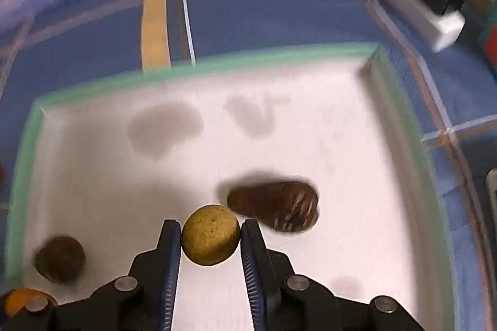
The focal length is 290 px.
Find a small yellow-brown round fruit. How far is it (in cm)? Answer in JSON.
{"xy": [210, 241], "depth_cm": 10.6}
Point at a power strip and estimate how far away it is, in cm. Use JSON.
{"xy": [416, 8], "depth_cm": 21.0}
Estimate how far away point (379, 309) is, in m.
0.06
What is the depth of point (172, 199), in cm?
19.8
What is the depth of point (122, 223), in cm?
19.6
